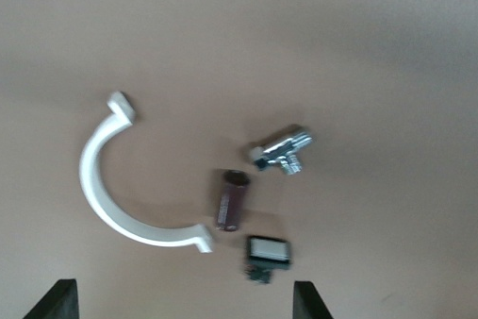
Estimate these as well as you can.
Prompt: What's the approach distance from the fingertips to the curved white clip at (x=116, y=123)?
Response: roughly 0.194 m

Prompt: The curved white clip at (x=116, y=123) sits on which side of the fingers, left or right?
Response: left

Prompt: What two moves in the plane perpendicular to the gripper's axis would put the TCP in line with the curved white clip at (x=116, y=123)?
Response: 0.078 m to the left, then 0.083 m up

